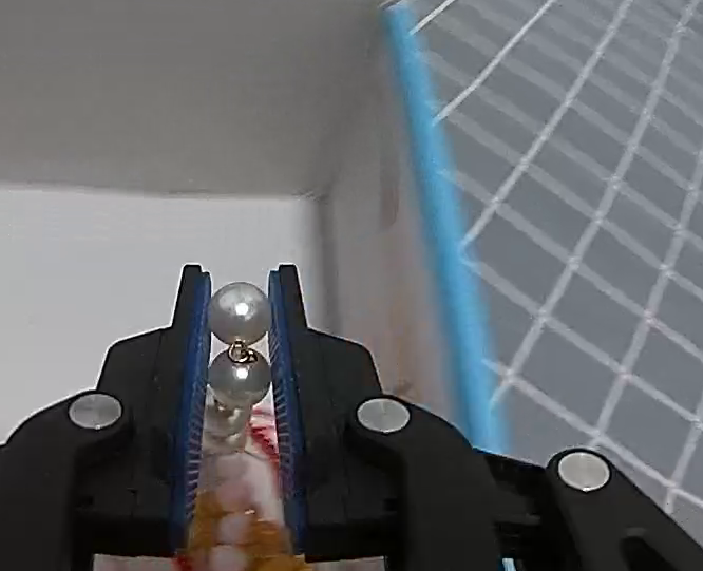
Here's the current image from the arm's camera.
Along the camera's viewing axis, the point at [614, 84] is 395 mm out.
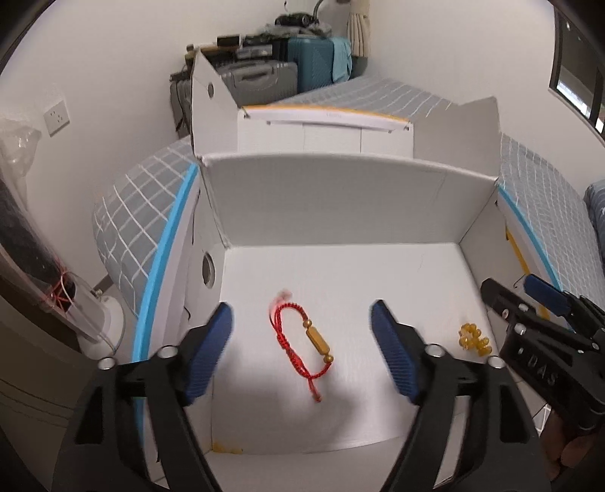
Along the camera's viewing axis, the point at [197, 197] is 173 mm out.
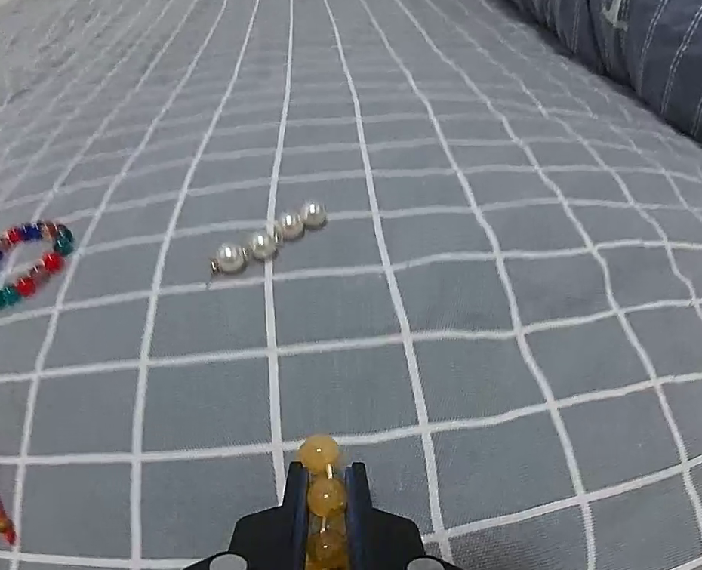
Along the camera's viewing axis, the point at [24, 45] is 594 mm out.
